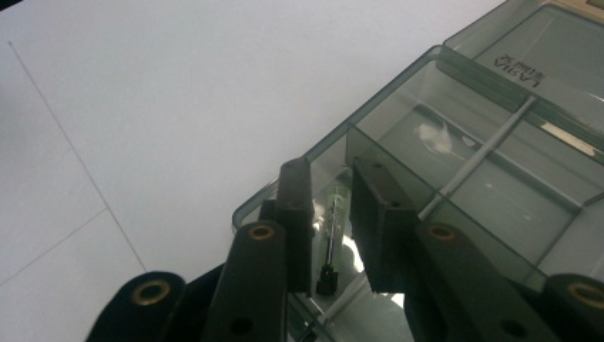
depth reading for the box located at [497, 164]: 16.0 cm
range the surface at [356, 280] to the surface at [533, 224]: 8.9 cm
